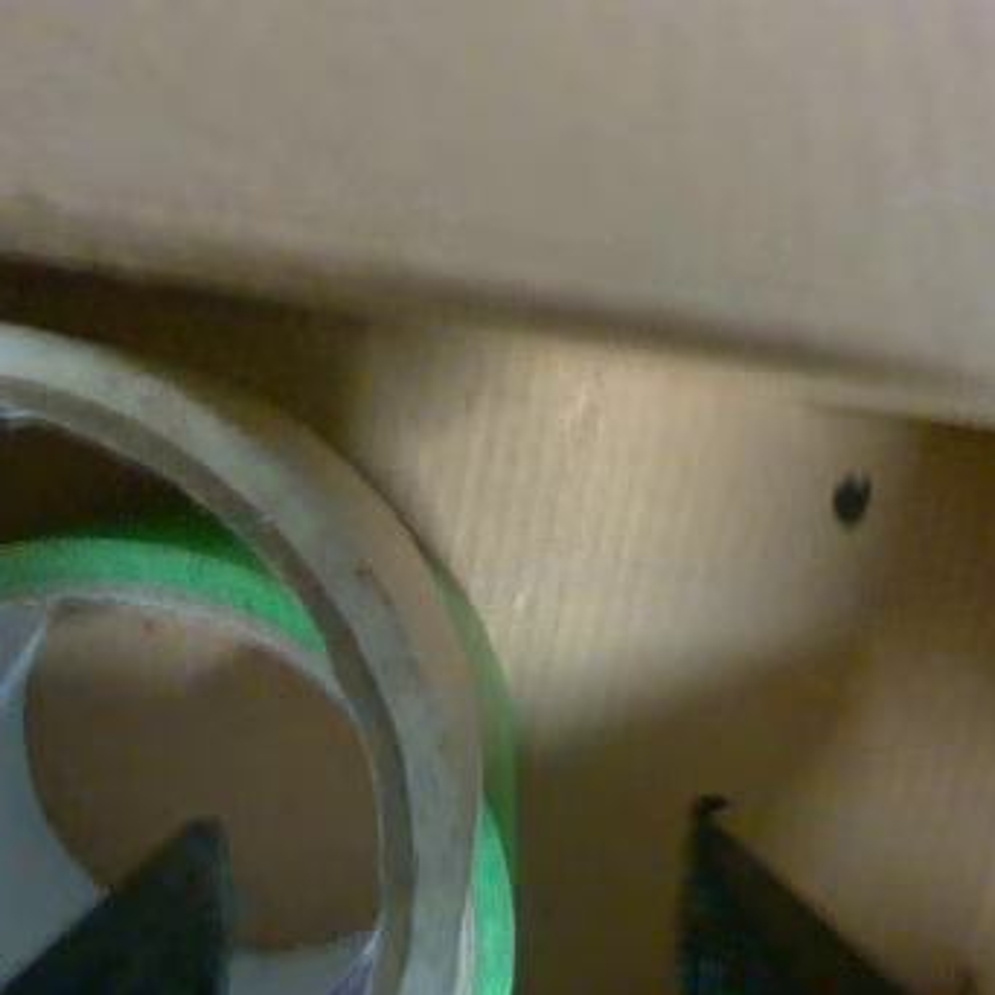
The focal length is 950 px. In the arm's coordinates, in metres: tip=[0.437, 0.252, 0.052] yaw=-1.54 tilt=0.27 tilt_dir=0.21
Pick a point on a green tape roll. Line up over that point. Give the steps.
Green tape roll: pixel (178, 557)
Where the gripper would land: (475, 679)
Error right in the image ≈ -0.033 m
Error up in the image ≈ 0.028 m
Image right, in the arm's axes = (cos(yaw), sin(yaw)) = (cos(-1.54), sin(-1.54)) = (0.031, -1.000)
Image up, in the arm's axes = (-sin(yaw), cos(yaw)) = (1.000, 0.031)
Move = error right × image right + error up × image up = -0.033 × (0.031, -1.000) + 0.028 × (1.000, 0.031) = (0.027, 0.034) m
New position = tip + move = (0.437, 0.252) + (0.027, 0.034) = (0.464, 0.286) m
Distance to move = √(0.027² + 0.034²) = 0.043 m
Lined up already (within 0.02 m)? 0.043 ≥ 0.02, so no
